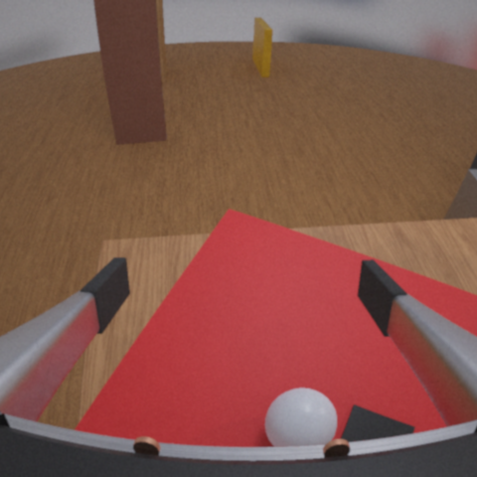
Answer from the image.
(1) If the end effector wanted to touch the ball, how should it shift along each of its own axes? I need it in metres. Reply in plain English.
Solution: Go 0.041m right, 0.125m down and 0.035m forward.
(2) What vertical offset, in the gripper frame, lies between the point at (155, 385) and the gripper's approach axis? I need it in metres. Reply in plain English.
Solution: Just 0.148m down.
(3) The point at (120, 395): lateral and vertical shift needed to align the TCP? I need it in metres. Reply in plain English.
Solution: Correction is 0.111m left and 0.153m down.
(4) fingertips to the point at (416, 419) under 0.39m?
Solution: yes
